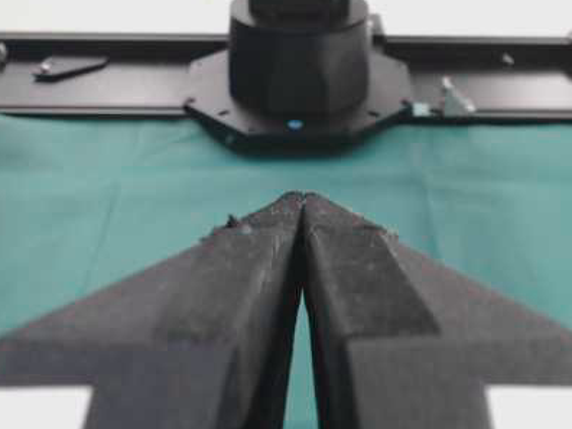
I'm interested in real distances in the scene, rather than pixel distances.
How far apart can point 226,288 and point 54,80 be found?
71.6 centimetres

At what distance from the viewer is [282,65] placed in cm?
67.5

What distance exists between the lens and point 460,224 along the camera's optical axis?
0.611m

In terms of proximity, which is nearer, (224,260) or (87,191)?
(224,260)

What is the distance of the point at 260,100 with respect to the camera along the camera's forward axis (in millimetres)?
696

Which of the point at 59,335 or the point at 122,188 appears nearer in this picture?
the point at 59,335

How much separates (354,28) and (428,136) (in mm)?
102

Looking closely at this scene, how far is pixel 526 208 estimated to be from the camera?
63.6 centimetres

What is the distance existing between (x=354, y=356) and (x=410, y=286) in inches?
0.74

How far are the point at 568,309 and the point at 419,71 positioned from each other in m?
0.339

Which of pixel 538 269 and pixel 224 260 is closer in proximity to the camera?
pixel 224 260

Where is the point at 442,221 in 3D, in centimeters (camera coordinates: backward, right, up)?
(-61.4, 10.5, -0.5)

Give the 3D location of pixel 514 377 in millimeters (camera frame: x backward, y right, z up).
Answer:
(-60, 15, -11)

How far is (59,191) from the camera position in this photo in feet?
2.032

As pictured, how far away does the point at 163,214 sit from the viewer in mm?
605

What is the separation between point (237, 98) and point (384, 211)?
0.164 metres

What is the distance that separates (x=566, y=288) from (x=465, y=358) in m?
0.532

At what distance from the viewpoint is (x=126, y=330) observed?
0.219ft

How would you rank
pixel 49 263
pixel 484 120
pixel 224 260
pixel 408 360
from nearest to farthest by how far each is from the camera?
1. pixel 408 360
2. pixel 224 260
3. pixel 49 263
4. pixel 484 120

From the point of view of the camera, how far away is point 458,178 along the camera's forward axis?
659mm

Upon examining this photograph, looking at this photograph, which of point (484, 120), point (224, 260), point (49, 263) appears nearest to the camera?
point (224, 260)

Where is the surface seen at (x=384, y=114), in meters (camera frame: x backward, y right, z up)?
(-0.699, 0.075, 0.076)

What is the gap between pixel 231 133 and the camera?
2.215 feet
